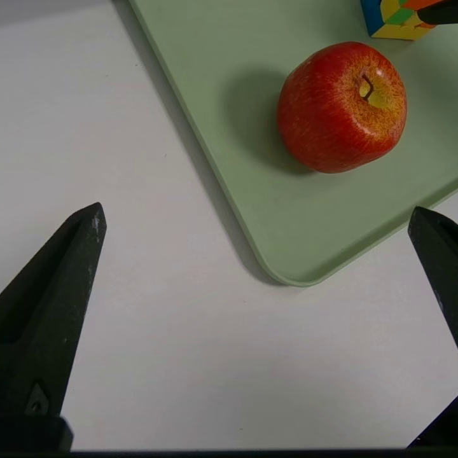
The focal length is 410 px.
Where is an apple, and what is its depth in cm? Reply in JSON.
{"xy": [342, 99], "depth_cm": 23.2}
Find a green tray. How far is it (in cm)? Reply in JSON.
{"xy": [231, 43], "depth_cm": 29.2}
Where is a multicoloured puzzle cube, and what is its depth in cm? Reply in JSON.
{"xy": [398, 26], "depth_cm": 33.5}
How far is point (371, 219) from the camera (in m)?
0.312
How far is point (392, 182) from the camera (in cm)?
32.7
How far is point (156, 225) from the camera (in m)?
0.251
